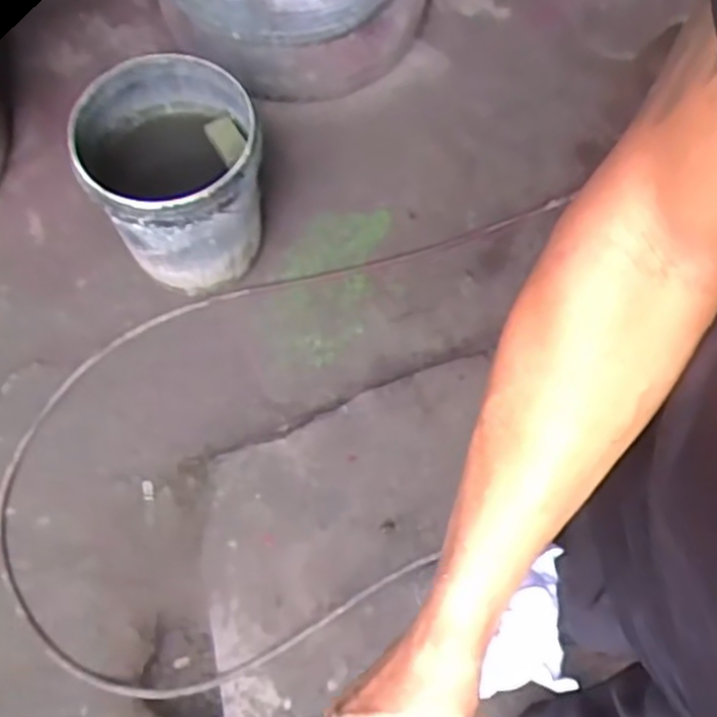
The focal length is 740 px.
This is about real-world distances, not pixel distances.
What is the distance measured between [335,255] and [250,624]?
737 millimetres

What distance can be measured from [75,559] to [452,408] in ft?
2.379

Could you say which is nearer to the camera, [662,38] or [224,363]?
[224,363]

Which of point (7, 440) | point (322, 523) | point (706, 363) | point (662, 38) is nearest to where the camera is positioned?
point (706, 363)

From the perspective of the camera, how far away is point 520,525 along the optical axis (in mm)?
371

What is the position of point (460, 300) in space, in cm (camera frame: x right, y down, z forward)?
(20.3, -11.6, 147.8)

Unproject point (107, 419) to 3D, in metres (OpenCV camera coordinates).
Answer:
(-0.471, 0.115, 1.392)

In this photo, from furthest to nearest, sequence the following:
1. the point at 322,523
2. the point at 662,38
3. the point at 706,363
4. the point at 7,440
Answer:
the point at 662,38 → the point at 7,440 → the point at 322,523 → the point at 706,363

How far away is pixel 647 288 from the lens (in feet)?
1.077

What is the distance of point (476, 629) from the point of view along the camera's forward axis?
0.393 meters

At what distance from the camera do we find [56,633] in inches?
49.38

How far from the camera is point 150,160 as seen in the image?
130.8cm

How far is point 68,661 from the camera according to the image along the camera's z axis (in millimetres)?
1242

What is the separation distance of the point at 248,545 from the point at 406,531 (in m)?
0.265

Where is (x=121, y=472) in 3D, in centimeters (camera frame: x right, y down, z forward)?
(-43.7, 20.9, 136.2)

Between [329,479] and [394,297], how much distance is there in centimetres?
41.1

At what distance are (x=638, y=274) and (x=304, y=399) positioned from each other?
112.0cm

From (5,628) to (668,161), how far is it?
1.317 meters

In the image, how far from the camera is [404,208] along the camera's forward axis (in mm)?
1554

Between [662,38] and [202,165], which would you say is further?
[662,38]

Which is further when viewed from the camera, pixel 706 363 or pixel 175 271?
pixel 175 271

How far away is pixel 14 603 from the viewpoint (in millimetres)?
1269

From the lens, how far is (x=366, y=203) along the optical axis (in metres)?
1.563
